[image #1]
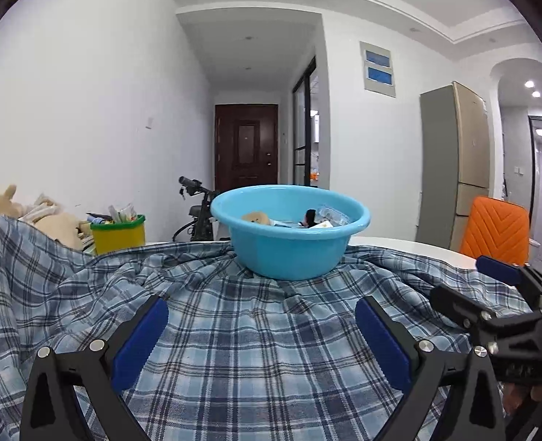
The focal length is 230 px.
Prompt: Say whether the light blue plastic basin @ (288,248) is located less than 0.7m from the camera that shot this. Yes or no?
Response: yes

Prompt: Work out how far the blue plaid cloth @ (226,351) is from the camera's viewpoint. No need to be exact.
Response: 0.2m, roughly.

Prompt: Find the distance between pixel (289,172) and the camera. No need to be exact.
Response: Approximately 3.5m.

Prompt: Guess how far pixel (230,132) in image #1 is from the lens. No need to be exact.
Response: 4.0m.

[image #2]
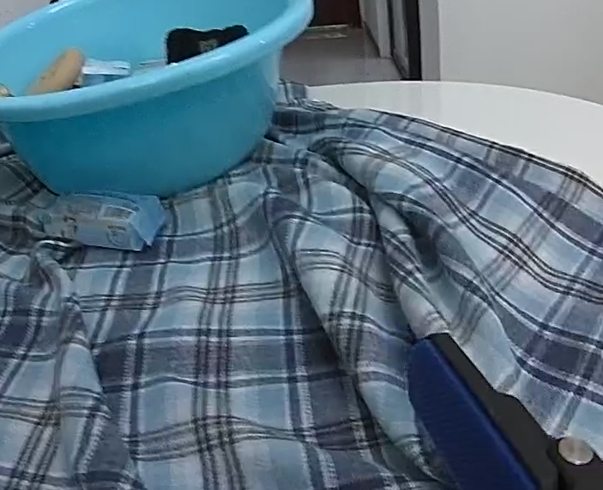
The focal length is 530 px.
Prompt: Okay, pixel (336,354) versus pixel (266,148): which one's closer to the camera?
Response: Pixel (336,354) is nearer the lens.

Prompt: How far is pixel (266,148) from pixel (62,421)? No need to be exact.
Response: Straight line: 0.3m.

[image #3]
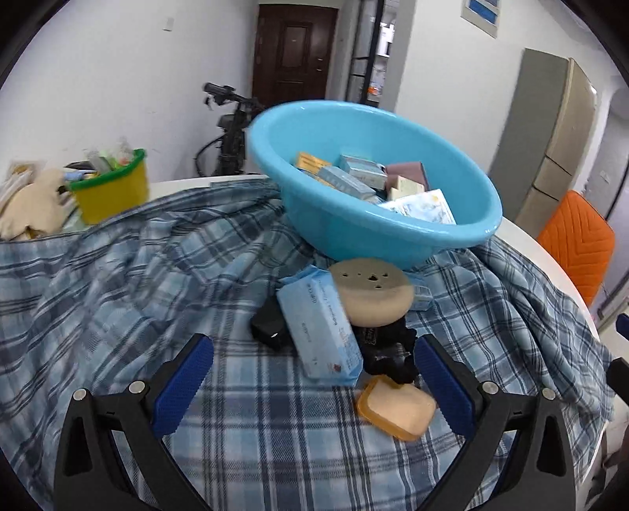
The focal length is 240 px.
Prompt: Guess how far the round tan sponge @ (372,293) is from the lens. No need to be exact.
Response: I'd say 0.2m.

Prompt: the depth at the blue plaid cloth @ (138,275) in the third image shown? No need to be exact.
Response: 0.2m or so.

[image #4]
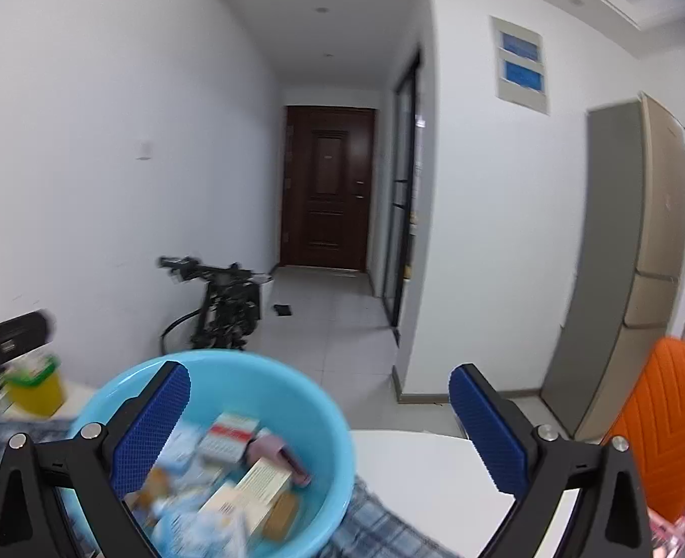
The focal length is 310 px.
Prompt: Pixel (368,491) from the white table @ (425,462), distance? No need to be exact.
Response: Approximately 0.1m.

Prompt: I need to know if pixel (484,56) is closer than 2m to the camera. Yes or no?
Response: yes

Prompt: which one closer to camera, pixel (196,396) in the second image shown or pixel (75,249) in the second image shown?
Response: pixel (196,396) in the second image shown

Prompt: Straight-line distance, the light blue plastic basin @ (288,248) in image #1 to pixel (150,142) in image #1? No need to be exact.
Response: That's roughly 1.4m.

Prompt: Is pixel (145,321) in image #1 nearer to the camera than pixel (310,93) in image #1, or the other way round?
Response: I'd say pixel (145,321) in image #1.

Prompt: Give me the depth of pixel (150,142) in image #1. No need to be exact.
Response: Roughly 1.3m.

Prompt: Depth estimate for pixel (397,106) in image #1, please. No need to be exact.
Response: About 1.5m from the camera.

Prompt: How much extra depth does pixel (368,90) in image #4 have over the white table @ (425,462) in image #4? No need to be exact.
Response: It's 3.1m farther away.

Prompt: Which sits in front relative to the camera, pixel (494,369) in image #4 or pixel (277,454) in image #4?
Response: Should be pixel (277,454) in image #4.

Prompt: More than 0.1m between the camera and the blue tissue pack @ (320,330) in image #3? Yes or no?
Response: yes

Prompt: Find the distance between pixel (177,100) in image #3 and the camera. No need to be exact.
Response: The depth is 0.9m.

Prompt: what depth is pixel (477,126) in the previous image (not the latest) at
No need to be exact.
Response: 1.2m from the camera.

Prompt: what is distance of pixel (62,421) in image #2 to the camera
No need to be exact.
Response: Around 0.2m.

